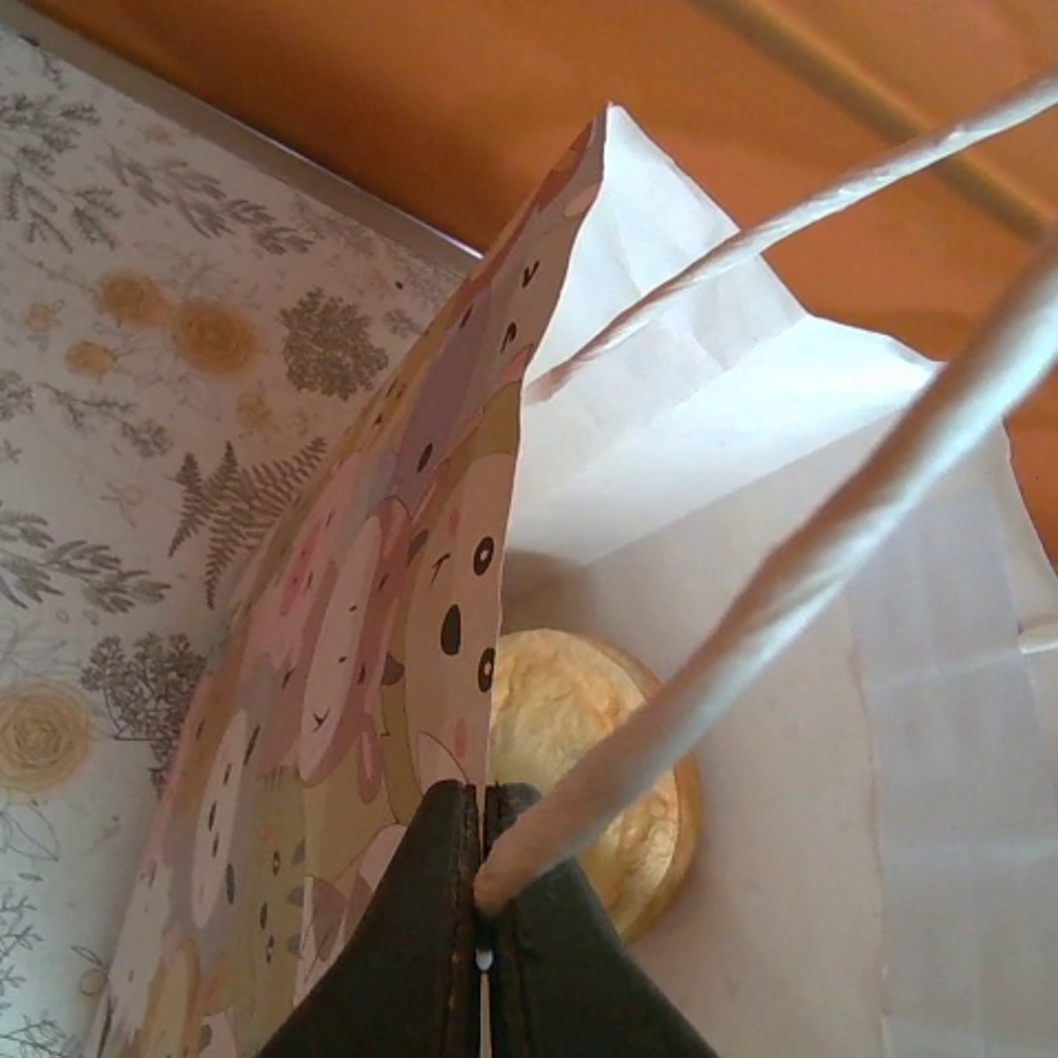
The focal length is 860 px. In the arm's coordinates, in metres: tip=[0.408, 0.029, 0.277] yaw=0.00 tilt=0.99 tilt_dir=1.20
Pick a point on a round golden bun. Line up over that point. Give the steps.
Round golden bun: pixel (567, 688)
Spot straight below the gripper: (333, 852)
Error right in the picture ≈ 0.087 m
Error up in the picture ≈ 0.049 m
Picture right, in the arm's axes = (cos(yaw), sin(yaw)) = (cos(0.00), sin(0.00)) = (1.000, 0.000)
Picture up, in the arm's axes = (-sin(yaw), cos(yaw)) = (0.000, 1.000)
Move = error right · picture right + error up · picture up = 0.087 · (1.000, 0.000) + 0.049 · (0.000, 1.000) = (0.087, 0.049) m
Target = tip + move = (0.408, 0.029) + (0.087, 0.049) = (0.495, 0.078) m
Length of the move = √(0.087² + 0.049²) = 0.100 m
Already lined up (within 0.02 m)? 0.100 ≥ 0.02, so no
